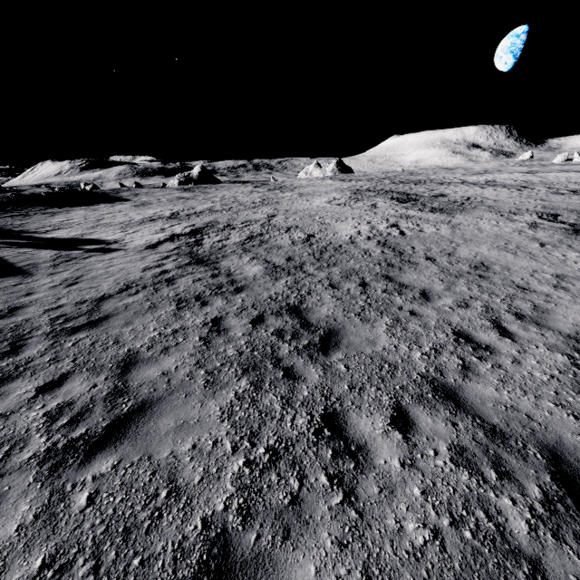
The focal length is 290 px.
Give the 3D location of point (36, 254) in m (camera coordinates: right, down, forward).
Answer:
(-12.58, -1.78, 14.40)

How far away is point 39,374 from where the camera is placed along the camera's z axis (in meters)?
5.30

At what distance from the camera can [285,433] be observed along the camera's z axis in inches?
161

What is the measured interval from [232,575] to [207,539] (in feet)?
1.34

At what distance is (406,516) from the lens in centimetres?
307

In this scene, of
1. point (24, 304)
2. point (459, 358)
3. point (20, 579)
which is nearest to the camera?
point (20, 579)

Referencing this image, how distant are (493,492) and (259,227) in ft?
59.6

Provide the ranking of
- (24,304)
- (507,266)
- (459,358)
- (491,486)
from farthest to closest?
(507,266) > (24,304) > (459,358) > (491,486)

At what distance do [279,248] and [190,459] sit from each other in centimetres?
1160

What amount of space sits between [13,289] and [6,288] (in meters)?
0.27

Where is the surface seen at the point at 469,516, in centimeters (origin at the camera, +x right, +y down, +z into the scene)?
(191, 240, 308)

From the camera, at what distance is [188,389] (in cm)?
492

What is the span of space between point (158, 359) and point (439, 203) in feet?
90.4

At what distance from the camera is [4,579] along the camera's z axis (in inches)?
101

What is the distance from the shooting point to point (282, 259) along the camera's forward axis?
500 inches

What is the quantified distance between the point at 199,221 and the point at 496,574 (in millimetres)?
23990

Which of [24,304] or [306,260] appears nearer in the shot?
[24,304]

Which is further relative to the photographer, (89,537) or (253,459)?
(253,459)

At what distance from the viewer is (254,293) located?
9.21 meters

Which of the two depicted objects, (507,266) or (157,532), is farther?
(507,266)

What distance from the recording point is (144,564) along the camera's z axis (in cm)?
267

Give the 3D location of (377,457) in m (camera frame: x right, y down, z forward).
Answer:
(1.13, 2.15, 3.73)

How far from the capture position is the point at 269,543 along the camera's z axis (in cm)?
283
